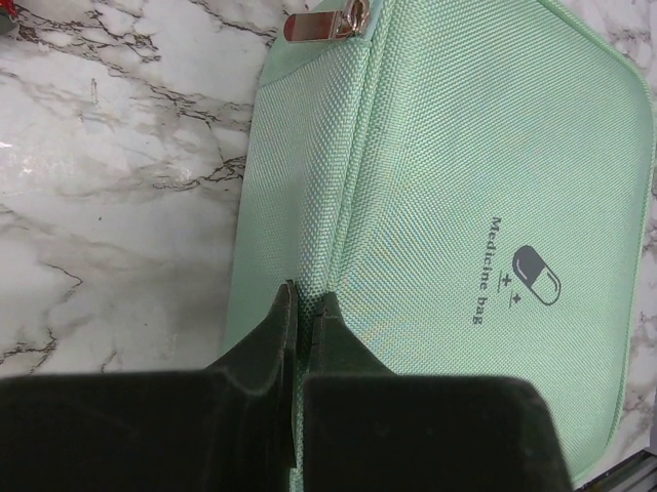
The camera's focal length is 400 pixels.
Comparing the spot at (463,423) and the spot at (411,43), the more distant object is the spot at (411,43).
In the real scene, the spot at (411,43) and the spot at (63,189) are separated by 5.9 in, point to point.
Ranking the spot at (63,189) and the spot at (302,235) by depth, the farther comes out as the spot at (63,189).
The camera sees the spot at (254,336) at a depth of 3.9 in.
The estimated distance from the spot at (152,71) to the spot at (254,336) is 5.5 in.
